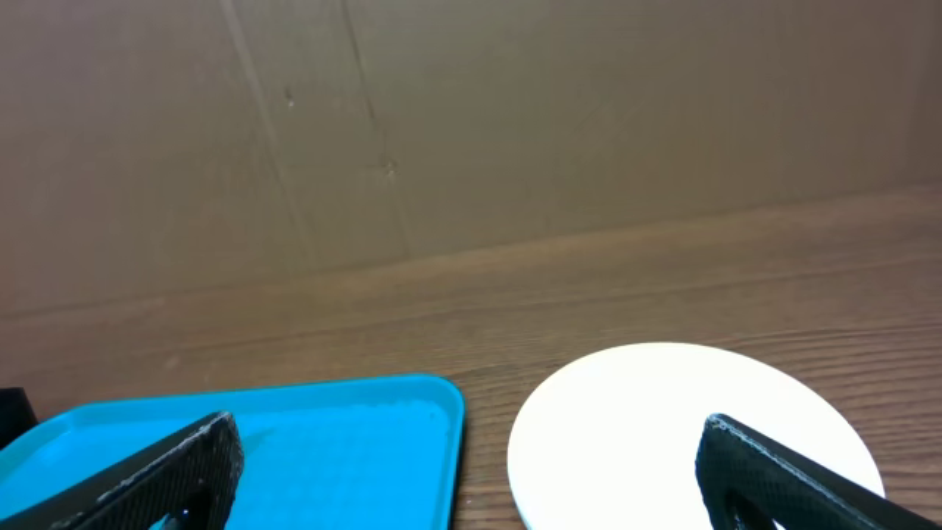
Compared with the fingertips, the white plate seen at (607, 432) sits off to the side by 3.6 inches right.
The axial distance from the jaws to the white plate is 6.6 inches.
